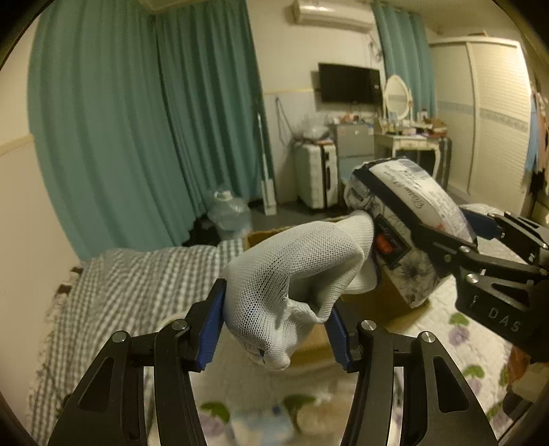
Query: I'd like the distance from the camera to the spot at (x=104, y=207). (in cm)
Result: 69.8 centimeters
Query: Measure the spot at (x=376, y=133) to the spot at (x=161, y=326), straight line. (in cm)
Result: 202.7 centimeters
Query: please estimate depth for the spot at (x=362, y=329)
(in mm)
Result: 67 millimeters
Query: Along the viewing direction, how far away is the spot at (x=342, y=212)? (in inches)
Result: 65.6 inches
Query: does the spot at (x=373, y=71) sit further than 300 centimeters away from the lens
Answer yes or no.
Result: No
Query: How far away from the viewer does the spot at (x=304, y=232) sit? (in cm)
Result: 9.1 centimeters
